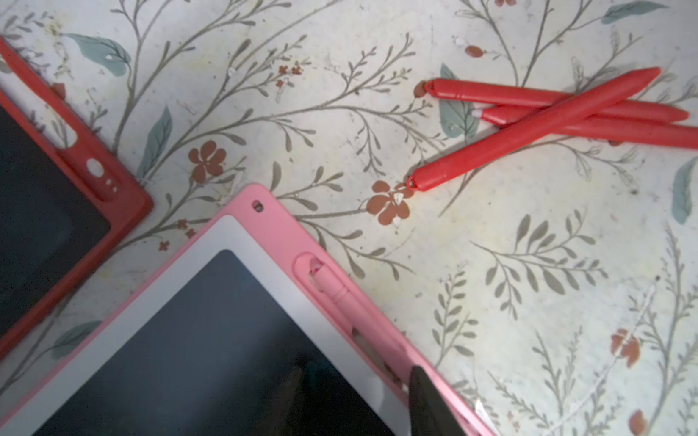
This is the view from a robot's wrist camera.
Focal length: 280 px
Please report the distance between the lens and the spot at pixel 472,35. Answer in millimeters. 129 mm
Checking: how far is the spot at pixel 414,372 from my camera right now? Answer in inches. 3.5 in
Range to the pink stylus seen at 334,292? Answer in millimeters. 105 mm
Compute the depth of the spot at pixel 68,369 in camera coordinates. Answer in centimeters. 9.7 cm
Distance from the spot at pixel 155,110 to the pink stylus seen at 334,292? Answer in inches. 4.0 in
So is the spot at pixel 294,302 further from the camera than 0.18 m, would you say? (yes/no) no
